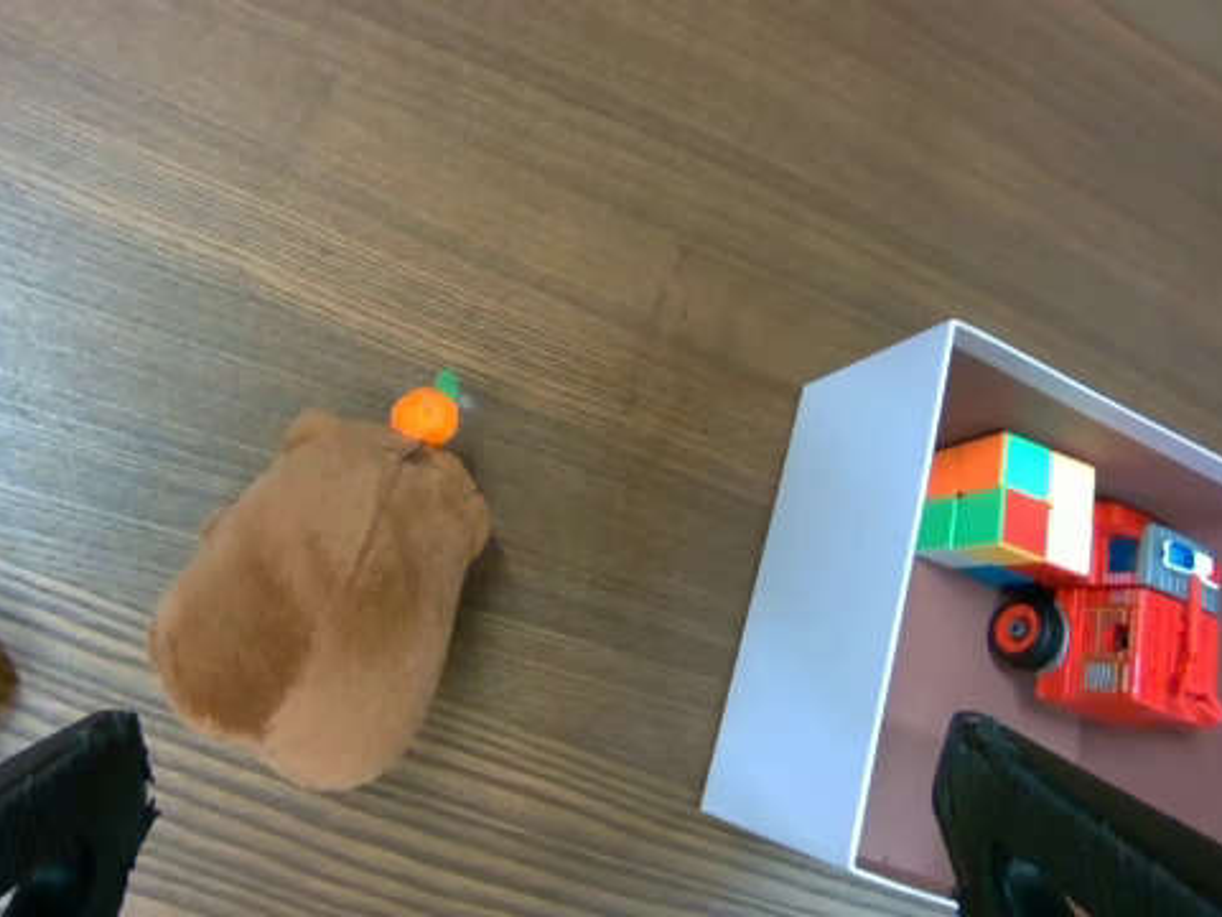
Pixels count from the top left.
How wide do my fingers need to spread to hold the brown plush, in mm? A rough figure will do. Answer in JSON.
=> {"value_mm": 76}
Which lies at the greater depth: the red toy truck or the brown plush? Answer in JSON.
=> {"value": "red toy truck"}
What's the 3D distance the red toy truck near <1113, 632> to the brown plush near <304, 622>, in mm? A rough figure will do. Answer in JSON.
=> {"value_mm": 322}
